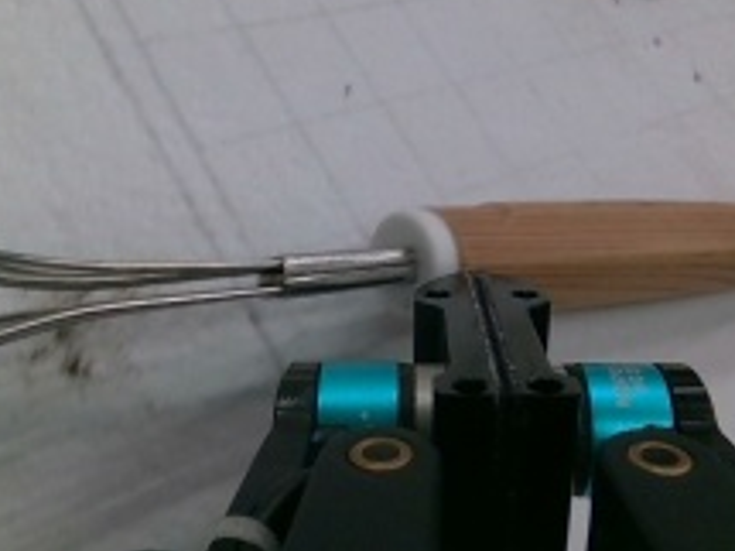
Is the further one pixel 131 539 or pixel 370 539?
pixel 131 539

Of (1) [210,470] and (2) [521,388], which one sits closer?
(2) [521,388]

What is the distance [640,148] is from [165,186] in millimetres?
109

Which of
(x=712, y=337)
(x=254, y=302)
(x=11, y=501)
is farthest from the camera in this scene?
(x=712, y=337)

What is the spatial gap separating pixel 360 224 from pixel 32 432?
62 millimetres

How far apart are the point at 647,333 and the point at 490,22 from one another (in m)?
0.081

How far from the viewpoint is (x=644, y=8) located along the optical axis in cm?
20.0

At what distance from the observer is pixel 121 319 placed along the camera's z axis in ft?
0.361

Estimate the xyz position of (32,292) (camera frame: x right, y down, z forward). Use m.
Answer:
(-0.047, 0.003, 0.108)

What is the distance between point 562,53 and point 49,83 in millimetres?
114

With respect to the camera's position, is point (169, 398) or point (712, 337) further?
point (712, 337)

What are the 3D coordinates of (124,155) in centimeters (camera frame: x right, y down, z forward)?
(-3.9, -1.9, 12.3)

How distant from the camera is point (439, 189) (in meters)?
0.143

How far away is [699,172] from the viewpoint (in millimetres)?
175

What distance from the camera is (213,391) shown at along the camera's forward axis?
0.359 ft

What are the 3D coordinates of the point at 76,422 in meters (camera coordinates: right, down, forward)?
(-0.039, 0.020, 0.101)

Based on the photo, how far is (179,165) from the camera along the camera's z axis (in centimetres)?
12.6

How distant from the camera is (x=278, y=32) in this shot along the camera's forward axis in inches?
5.83

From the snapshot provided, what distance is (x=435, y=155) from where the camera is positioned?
14.7 centimetres

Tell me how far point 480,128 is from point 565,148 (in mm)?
21

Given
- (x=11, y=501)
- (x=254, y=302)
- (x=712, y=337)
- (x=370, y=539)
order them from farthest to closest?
(x=712, y=337) > (x=254, y=302) > (x=11, y=501) > (x=370, y=539)

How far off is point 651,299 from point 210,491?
9.2cm

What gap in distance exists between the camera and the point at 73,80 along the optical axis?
127 mm
